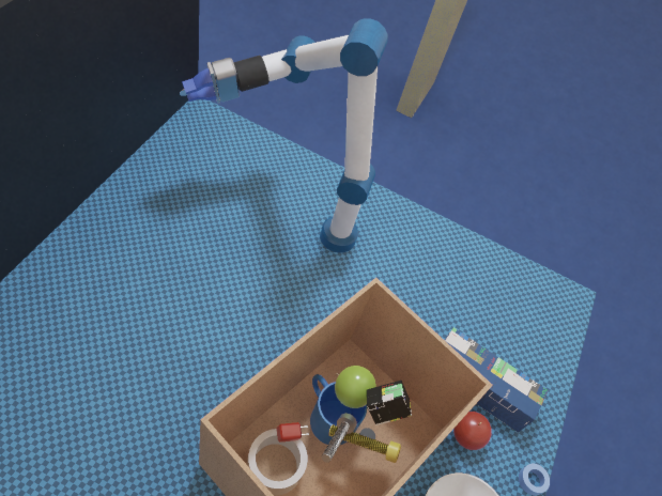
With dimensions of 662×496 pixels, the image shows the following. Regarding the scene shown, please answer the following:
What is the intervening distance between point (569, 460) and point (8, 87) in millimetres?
2002

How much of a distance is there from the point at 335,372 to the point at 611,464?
4.700 feet

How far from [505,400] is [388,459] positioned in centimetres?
28.5

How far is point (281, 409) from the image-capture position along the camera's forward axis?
112.4 cm

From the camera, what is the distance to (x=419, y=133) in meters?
2.908

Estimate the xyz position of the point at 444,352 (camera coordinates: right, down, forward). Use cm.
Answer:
(18.9, 17.4, 102.3)

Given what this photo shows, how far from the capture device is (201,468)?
1043mm

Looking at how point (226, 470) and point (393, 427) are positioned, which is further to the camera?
point (393, 427)

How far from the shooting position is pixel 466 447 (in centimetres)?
112.0

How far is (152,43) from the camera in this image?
1262 millimetres

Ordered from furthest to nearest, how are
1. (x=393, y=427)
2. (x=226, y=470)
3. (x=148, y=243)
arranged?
(x=148, y=243), (x=393, y=427), (x=226, y=470)

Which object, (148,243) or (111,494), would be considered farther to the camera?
(148,243)

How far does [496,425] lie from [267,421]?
0.443 metres

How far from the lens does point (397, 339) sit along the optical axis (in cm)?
110.7

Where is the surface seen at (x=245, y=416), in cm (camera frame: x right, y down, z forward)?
(-14.3, 28.1, 102.5)

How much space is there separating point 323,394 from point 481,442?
0.980ft

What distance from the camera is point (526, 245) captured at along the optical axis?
2.627 metres

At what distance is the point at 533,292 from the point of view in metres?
1.391

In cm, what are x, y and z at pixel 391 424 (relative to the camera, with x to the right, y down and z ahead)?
(11.4, 33.0, 114.7)

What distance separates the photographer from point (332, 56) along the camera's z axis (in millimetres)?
1032

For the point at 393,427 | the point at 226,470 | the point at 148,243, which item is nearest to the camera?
the point at 226,470

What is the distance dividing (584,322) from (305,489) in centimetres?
72.9
